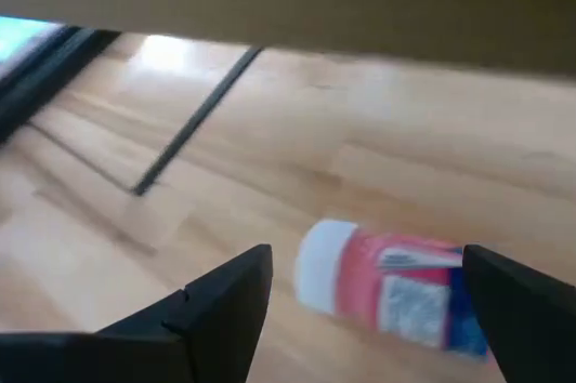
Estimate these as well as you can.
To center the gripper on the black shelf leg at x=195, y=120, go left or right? Left.
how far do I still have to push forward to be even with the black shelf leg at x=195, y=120 16.3 cm.
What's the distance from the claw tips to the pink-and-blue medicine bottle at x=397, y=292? 2.0 cm.
